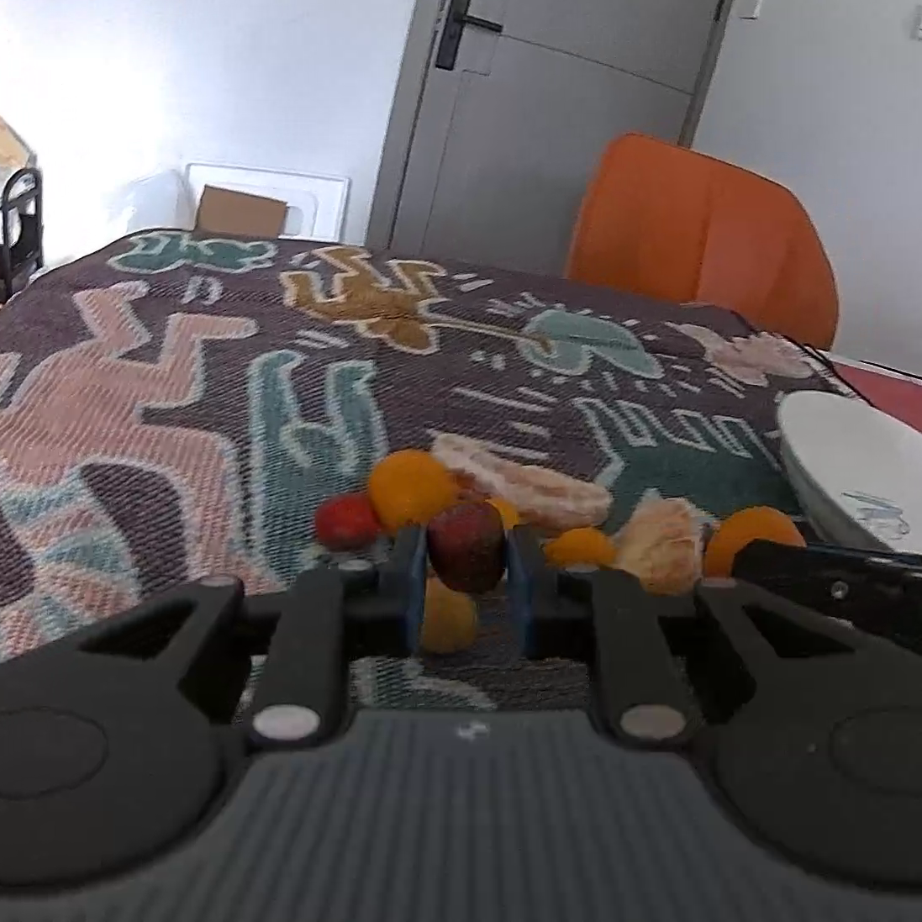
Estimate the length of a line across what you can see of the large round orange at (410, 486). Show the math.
Physical size ~ 3.2 cm
Edges: (375, 510), (442, 465)
Size in pixels = sqrt((442 - 375)**2 + (510 - 465)**2) = 81 px
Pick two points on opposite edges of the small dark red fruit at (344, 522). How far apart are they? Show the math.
Physical size ~ 2.4 cm
Edges: (314, 527), (377, 518)
Size in pixels = sqrt((377 - 314)**2 + (527 - 518)**2) = 64 px
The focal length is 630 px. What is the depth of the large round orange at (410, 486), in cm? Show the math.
Distance from the camera = focal length * physical size / size in pixels = 630 * 3.2 / 81 = 24.9 cm
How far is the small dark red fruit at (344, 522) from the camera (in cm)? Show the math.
Distance from the camera = focal length * physical size / size in pixels = 630 * 2.4 / 64 = 23.6 cm
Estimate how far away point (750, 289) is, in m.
0.876
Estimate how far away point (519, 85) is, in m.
1.552
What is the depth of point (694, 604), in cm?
9.4
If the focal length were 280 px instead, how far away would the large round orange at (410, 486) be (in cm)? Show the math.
Distance from the camera = focal length * physical size / size in pixels = 280 * 3.2 / 81 = 11.1 cm
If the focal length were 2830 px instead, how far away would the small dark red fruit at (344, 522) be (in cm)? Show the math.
Distance from the camera = focal length * physical size / size in pixels = 2830 * 2.4 / 64 = 106.1 cm
